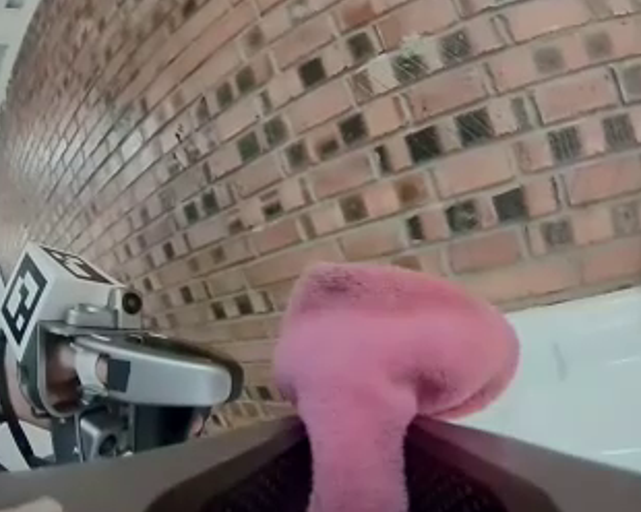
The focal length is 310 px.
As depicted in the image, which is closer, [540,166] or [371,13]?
[540,166]

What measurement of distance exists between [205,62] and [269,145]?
24.8 cm

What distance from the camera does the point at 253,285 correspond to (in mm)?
683

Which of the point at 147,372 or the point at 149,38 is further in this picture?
the point at 149,38

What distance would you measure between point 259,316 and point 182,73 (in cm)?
57.4

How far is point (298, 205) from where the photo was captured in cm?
57.2

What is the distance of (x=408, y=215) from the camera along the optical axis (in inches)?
18.90

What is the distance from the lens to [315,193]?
21.57 inches

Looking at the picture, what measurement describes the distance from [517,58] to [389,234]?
0.33 metres

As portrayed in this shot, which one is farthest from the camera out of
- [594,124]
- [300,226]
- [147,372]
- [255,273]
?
[255,273]

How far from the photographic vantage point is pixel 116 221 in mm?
901

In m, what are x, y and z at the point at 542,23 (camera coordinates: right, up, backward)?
(0.294, 0.325, -0.308)

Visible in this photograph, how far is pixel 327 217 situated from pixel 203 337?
1.733 feet

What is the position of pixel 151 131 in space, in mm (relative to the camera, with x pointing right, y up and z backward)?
(-423, 310, -716)

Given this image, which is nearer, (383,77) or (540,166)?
(540,166)

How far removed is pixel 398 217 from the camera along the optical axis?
48.9cm

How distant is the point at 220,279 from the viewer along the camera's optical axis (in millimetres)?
730

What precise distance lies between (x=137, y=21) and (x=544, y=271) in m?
1.07

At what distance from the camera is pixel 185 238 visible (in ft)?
2.47

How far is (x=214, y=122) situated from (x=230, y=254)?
0.931 ft

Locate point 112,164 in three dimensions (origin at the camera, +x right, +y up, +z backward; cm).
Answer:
(-61.8, 27.2, -83.8)

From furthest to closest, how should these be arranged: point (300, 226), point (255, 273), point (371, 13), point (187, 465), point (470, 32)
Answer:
point (255, 273) → point (300, 226) → point (371, 13) → point (470, 32) → point (187, 465)

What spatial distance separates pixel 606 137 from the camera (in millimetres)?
309
